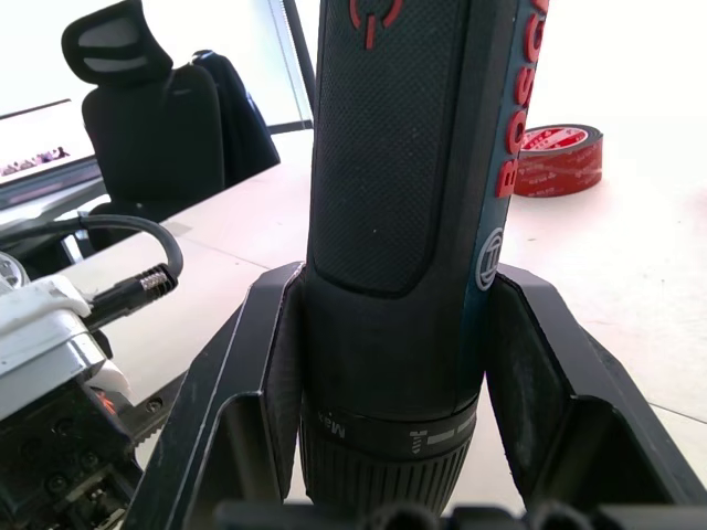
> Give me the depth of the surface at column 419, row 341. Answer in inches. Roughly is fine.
It's about 3 in away.
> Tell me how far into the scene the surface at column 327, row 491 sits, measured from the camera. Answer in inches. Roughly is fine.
About 4 in.
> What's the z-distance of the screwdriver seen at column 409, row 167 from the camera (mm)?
Looks like 64 mm.
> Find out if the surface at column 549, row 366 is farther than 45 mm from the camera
yes
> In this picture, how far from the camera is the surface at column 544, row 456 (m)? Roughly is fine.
The surface at column 544, row 456 sits about 0.06 m away.
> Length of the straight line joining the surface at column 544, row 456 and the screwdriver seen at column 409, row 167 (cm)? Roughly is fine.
Estimated: 5 cm.
